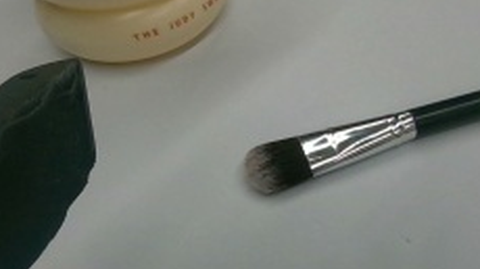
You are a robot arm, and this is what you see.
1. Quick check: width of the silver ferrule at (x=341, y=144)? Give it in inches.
0.5in
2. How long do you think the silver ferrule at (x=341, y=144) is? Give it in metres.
0.047m
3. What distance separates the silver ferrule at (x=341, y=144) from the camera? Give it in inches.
7.0in
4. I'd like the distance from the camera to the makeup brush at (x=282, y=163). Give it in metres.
0.171m
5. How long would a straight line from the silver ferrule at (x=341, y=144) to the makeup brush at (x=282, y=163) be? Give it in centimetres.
2.4cm
